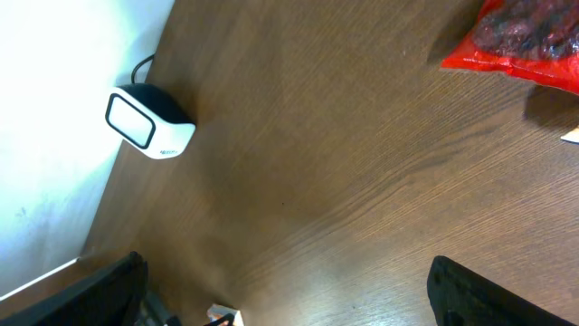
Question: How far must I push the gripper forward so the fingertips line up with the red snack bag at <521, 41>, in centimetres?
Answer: 16.5 centimetres.

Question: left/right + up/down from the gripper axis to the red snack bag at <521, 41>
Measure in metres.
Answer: 0.175 metres to the right / 0.063 metres up.

